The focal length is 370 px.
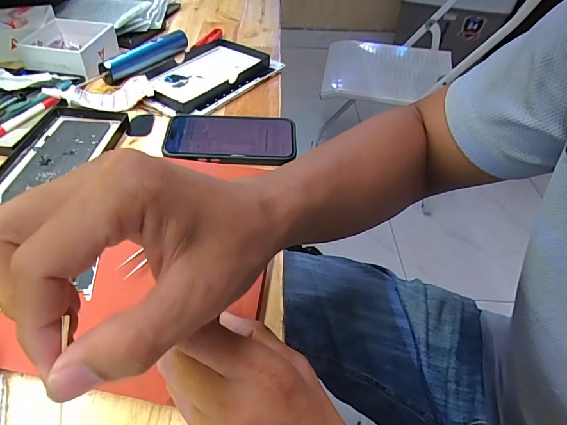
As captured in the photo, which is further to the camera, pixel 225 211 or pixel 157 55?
pixel 157 55

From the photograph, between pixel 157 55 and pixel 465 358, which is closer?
pixel 465 358

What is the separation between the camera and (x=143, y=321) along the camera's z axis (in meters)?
0.119

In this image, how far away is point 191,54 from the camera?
546 mm

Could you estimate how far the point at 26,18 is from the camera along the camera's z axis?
52.2cm

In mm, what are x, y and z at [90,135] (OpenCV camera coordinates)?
(-230, -91, 410)

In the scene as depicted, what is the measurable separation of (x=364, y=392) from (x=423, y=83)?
42.76 inches

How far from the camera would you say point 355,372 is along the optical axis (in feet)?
1.509

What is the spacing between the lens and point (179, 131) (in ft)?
1.366

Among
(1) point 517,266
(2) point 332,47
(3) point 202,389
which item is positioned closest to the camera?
(3) point 202,389

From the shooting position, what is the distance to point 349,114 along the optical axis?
1.542 m

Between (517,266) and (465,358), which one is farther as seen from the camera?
(517,266)

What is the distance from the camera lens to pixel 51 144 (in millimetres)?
395

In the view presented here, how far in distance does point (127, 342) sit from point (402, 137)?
273 mm

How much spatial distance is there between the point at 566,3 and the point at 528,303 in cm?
20.1

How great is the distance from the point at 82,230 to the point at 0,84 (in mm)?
457

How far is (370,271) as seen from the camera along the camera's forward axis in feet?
1.693

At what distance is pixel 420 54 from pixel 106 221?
4.395 feet

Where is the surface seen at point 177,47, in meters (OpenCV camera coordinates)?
(-0.168, -0.253, 0.565)

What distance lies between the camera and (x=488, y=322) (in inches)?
18.77

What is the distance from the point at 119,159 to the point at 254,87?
0.431m

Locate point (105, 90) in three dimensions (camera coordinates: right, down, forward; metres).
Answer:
(-0.249, -0.169, 0.488)

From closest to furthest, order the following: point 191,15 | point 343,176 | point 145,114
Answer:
point 343,176
point 145,114
point 191,15
